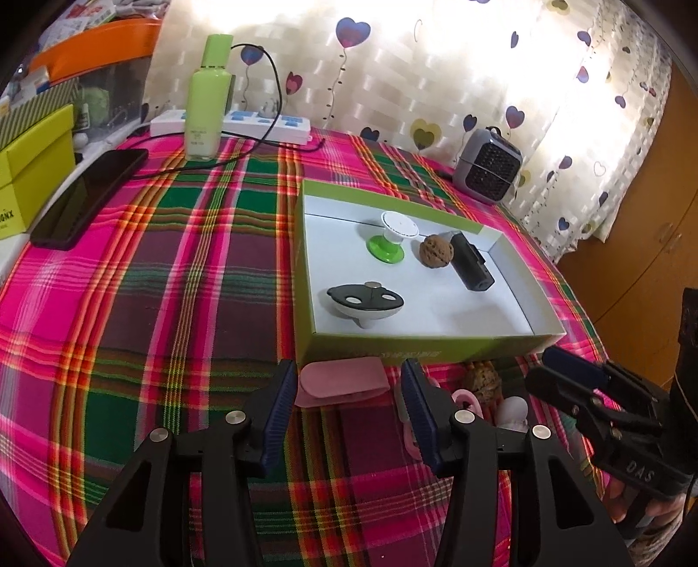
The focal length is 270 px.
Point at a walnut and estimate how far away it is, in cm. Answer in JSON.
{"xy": [438, 248], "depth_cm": 22.0}
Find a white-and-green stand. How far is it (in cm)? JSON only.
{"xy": [391, 237], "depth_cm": 20.7}
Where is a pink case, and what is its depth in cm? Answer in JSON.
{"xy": [344, 382], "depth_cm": 11.9}
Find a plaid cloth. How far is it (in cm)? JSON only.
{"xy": [175, 282], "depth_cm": 14.6}
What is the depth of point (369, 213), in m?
0.237
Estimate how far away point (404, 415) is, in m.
0.137
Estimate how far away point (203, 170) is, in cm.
23.5
